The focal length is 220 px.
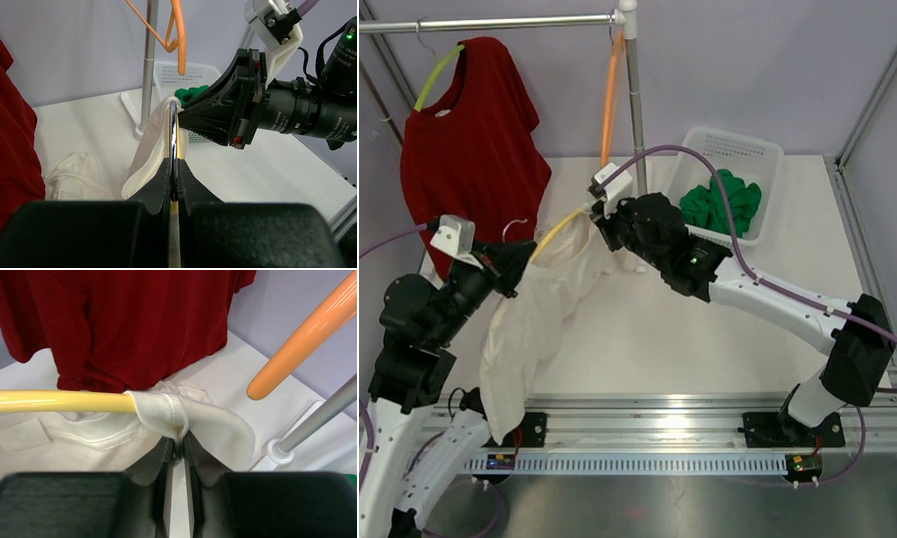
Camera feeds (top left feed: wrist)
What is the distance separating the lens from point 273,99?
0.222 meters

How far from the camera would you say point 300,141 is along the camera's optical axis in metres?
0.813

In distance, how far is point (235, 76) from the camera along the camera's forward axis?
210 mm

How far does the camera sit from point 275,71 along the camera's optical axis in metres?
0.205

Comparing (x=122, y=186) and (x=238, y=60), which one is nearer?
(x=238, y=60)

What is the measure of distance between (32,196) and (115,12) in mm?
502

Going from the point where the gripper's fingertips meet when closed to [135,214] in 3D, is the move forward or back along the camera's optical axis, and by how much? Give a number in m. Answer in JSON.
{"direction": "back", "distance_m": 0.116}

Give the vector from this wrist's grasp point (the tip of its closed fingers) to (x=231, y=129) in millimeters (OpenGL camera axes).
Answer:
(62, 27, -100)

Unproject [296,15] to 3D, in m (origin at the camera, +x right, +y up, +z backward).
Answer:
(0.091, 0.094, -0.168)

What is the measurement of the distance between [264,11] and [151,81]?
14.95 inches

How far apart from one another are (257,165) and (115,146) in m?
0.433

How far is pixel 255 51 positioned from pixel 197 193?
19.5 centimetres

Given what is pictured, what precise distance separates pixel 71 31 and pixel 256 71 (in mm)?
544

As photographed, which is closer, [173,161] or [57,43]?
[173,161]

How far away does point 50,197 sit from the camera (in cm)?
44.2

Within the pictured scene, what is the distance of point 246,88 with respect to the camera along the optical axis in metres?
0.206

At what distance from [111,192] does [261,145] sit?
50.9cm

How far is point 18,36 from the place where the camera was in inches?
20.11

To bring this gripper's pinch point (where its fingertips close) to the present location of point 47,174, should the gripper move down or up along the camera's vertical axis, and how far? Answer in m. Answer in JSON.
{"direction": "down", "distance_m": 0.069}

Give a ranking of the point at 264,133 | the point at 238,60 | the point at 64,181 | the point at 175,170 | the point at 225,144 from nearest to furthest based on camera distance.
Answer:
the point at 175,170 → the point at 238,60 → the point at 225,144 → the point at 64,181 → the point at 264,133

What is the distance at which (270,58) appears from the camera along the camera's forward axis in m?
0.200

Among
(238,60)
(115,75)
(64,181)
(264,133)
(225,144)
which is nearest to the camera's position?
(238,60)

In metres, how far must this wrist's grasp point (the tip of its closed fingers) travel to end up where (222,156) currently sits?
0.544

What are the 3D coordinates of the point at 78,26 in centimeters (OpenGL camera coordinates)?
(-26.4, 28.8, -56.6)

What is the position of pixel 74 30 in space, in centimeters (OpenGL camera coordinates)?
(-27.6, 28.0, -56.7)

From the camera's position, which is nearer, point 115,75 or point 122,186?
point 122,186

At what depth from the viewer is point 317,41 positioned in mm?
743
